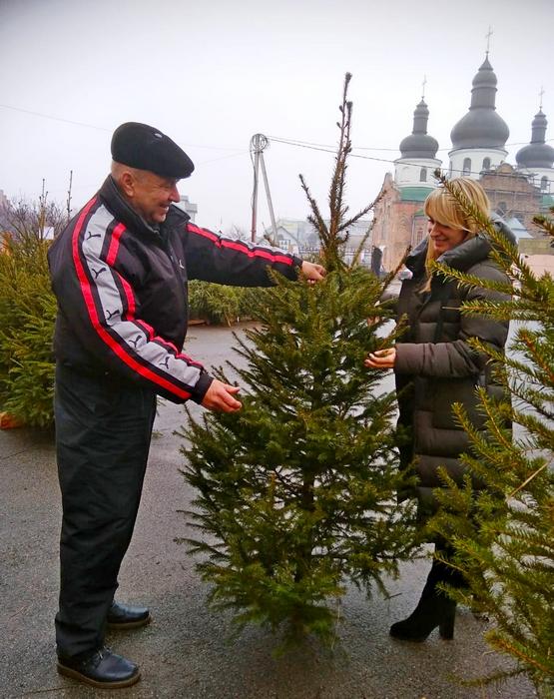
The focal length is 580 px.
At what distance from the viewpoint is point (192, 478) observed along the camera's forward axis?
2.51 m

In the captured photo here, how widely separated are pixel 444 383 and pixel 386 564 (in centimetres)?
76

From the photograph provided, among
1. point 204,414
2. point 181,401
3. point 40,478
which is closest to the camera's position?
point 181,401

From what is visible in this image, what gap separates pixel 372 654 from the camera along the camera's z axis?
2691 millimetres

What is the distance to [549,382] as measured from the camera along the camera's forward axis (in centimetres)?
122

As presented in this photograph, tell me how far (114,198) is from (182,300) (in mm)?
480

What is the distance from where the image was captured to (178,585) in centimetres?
326

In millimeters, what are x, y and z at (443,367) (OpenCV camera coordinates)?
(662, 73, 2314)

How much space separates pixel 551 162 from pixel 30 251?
75423 millimetres

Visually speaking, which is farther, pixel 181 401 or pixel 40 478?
pixel 40 478

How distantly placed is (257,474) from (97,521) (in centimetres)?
68

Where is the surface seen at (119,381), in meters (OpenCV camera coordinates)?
(-0.63, 0.13, 2.33)

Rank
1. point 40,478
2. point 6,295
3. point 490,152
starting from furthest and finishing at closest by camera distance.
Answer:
point 490,152 → point 6,295 → point 40,478

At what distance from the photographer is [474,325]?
2275 mm

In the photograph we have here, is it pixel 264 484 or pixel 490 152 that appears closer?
pixel 264 484

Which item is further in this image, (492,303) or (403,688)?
(403,688)

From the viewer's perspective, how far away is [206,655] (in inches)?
105

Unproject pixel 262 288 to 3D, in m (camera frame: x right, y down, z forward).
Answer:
(-0.07, -0.29, 2.77)

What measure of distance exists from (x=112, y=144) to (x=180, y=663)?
224 cm

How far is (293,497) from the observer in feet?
8.07

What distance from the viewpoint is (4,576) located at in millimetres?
3283

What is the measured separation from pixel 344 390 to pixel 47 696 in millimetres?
1741

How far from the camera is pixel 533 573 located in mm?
1427
